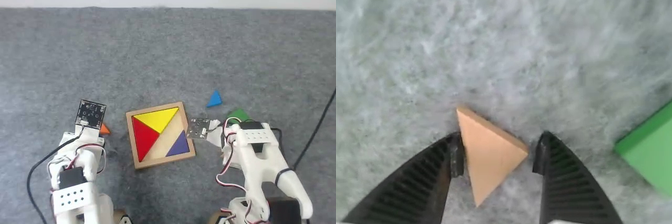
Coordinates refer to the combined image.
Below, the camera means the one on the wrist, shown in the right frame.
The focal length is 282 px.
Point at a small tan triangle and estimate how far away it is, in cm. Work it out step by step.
Pixel: (488, 153)
Opposite edges: (466, 157), (525, 145)
Span in the image = √((525 − 466)² + (157 − 145)²) = 60 px
Real span ≈ 2.5 cm
Depth = focal length × real span ÷ span in the image = 282 × 2.5 ÷ 60 = 11.8 cm
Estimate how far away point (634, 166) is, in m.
0.118
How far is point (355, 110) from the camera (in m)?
0.113
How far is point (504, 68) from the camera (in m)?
0.105
